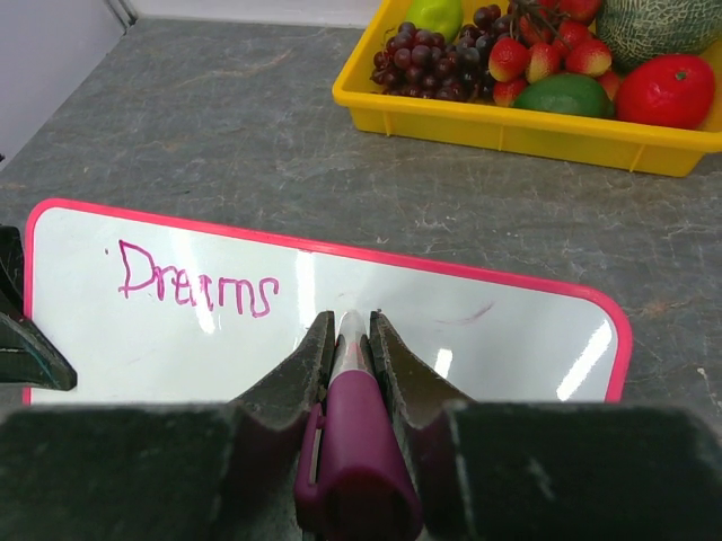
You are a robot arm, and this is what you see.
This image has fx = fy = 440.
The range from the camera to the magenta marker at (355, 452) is 0.07 m.
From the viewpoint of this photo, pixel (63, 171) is 0.61 m away.
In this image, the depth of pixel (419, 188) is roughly 0.47 m.
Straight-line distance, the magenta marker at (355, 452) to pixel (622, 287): 0.38 m.
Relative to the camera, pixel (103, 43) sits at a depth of 0.80 m.
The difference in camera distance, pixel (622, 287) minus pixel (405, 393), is 0.29 m.
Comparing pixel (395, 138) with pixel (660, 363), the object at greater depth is pixel (395, 138).
